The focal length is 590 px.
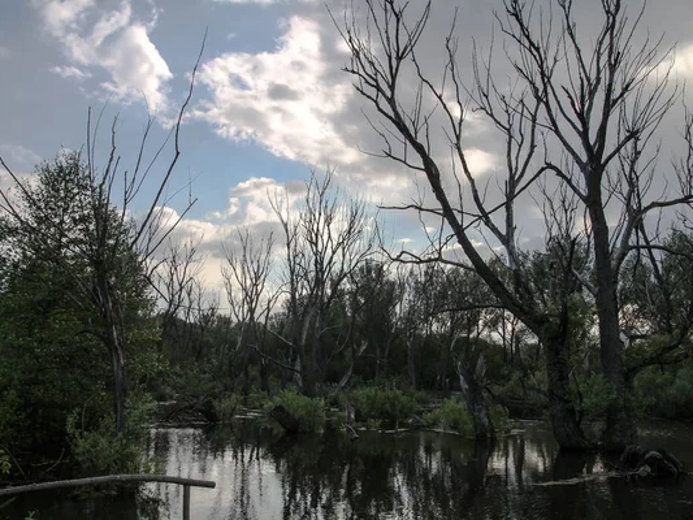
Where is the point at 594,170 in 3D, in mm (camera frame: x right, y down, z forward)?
(6964, -2495, 16664)

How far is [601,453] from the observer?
615 inches

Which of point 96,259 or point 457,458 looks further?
point 457,458

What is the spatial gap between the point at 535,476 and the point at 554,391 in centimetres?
359

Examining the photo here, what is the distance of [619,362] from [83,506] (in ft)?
43.6

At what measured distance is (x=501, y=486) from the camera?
11505 millimetres

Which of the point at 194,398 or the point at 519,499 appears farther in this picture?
the point at 194,398

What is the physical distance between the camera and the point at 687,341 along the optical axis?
16.1m

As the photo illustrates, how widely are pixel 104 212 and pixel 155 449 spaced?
805 cm

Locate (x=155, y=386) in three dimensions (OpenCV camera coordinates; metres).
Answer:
(-10.34, 6.86, 31.84)

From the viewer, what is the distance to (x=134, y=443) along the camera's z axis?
10524mm

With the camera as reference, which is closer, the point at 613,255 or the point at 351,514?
the point at 351,514

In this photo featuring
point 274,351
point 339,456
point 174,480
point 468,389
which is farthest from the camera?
point 274,351

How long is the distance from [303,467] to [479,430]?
8497 mm

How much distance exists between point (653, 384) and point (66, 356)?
27.7m

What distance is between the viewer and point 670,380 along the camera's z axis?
31.1 metres

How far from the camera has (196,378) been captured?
32.4m

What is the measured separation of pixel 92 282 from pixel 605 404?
494 inches

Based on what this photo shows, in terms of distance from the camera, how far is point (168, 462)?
1401 cm

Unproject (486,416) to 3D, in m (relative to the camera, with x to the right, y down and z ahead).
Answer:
(4.77, 5.32, 20.12)

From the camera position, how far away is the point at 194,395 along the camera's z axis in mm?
30063

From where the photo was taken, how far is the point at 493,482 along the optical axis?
11.9 metres

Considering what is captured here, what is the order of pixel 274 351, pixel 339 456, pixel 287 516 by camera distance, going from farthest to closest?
pixel 274 351 → pixel 339 456 → pixel 287 516
